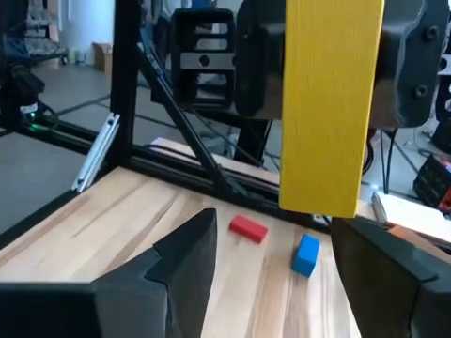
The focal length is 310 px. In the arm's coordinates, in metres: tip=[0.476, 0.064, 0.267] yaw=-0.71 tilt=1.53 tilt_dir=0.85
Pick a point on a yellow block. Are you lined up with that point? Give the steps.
Yellow block: pixel (333, 26)
Where the gripper would land if lowered vertically: (274, 223)
Gap right in the picture ≈ -0.001 m
Gap up in the picture ≈ 0.002 m
Picture right, in the arm's axes = (cos(yaw), sin(yaw)) = (cos(-0.71), sin(-0.71)) = (0.758, -0.652)
Picture up, in the arm's axes = (-sin(yaw), cos(yaw)) = (0.652, 0.758)
Move = gap right · picture right + gap up · picture up = -0.001 · (0.758, -0.652) + 0.002 · (0.652, 0.758) = (0.001, 0.002) m
New position = tip + move = (0.476, 0.064) + (0.001, 0.002) = (0.477, 0.066) m
Length of the move = √(0.001² + 0.002²) = 0.002 m
Lined up (within 0.02 m)? 0.002 < 0.02, so yes
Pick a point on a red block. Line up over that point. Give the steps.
Red block: pixel (247, 228)
Where the gripper would land if lowered vertically: (274, 223)
Gap right in the picture ≈ 0.046 m (measured parallel to the ground, though from here the point appears left of the landing spot)
Gap up in the picture ≈ 0.341 m
Picture right, in the arm's axes = (cos(yaw), sin(yaw)) = (cos(-0.71), sin(-0.71)) = (0.758, -0.652)
Picture up, in the arm's axes = (-sin(yaw), cos(yaw)) = (0.652, 0.758)
Move = gap right · picture right + gap up · picture up = 0.046 · (0.758, -0.652) + 0.341 · (0.652, 0.758) = (0.257, 0.228) m
New position = tip + move = (0.476, 0.064) + (0.257, 0.228) = (0.733, 0.292) m
Length of the move = √(0.257² + 0.228²) = 0.344 m
Lined up to begin with (within 0.02 m)? 0.344 ≥ 0.02, so no
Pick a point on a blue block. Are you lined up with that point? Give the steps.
Blue block: pixel (306, 254)
Where the gripper would land if lowered vertically: (274, 223)
Gap right in the picture ≈ 0.135 m
Gap up in the picture ≈ 0.283 m (measured parallel to the ground, though from here the point appears below the landing spot)
Picture right, in the arm's axes = (cos(yaw), sin(yaw)) = (cos(-0.71), sin(-0.71)) = (0.758, -0.652)
Picture up, in the arm's axes = (-sin(yaw), cos(yaw)) = (0.652, 0.758)
Move = gap right · picture right + gap up · picture up = 0.135 · (0.758, -0.652) + 0.283 · (0.652, 0.758) = (0.287, 0.126) m
New position = tip + move = (0.476, 0.064) + (0.287, 0.126) = (0.763, 0.190) m
Length of the move = √(0.287² + 0.126²) = 0.313 m
Lined up (within 0.02 m)? 0.313 ≥ 0.02, so no
